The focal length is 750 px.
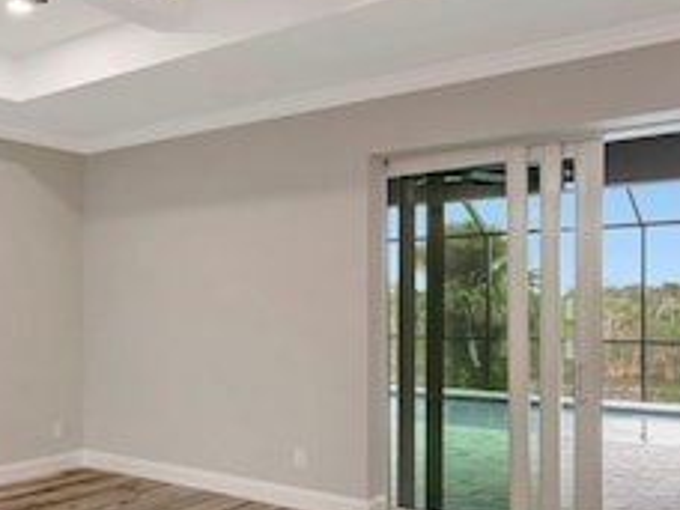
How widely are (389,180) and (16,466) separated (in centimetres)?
352

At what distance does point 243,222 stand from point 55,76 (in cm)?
170

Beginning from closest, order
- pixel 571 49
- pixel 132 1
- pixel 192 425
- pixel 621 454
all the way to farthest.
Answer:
pixel 132 1 → pixel 571 49 → pixel 192 425 → pixel 621 454

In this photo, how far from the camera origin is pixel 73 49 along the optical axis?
15.6 feet

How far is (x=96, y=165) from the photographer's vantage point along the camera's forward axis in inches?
247

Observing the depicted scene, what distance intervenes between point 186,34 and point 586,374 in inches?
117

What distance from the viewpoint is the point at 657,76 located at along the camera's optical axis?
454 centimetres

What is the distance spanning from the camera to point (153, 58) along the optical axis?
4.43 metres

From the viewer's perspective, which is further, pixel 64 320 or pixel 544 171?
pixel 64 320

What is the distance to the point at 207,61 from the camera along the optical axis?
4470 mm

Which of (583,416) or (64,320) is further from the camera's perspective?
(64,320)

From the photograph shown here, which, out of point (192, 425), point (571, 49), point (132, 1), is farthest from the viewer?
point (192, 425)

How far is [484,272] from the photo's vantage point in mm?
5090

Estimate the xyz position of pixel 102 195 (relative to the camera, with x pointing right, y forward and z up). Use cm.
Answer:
(-207, 620, 53)

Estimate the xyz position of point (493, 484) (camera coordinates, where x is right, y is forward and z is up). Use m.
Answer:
(0.86, 5.13, -1.46)

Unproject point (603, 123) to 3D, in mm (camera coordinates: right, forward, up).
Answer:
(1267, 4664, 676)

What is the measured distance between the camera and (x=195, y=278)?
5.70m

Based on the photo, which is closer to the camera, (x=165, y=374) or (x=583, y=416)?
(x=583, y=416)

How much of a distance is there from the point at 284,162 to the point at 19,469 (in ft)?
10.3

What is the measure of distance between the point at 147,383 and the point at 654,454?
509cm

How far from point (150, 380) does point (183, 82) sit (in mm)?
2407

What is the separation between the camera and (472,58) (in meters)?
4.81

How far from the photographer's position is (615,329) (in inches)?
473
